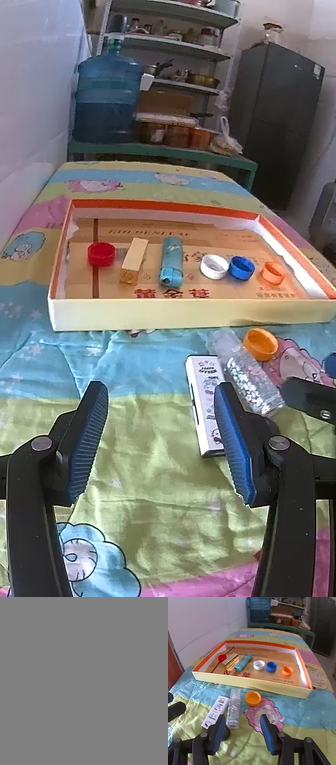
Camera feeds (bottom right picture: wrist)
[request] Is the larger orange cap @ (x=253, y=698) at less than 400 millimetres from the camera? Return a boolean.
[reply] True
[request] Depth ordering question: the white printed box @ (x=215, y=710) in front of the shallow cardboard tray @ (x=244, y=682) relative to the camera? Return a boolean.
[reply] True
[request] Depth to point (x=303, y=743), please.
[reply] 57 millimetres
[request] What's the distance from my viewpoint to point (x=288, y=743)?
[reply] 59 millimetres
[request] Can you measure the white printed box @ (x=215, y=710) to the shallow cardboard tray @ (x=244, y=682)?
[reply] 84 millimetres
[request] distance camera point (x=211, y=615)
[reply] 352 millimetres
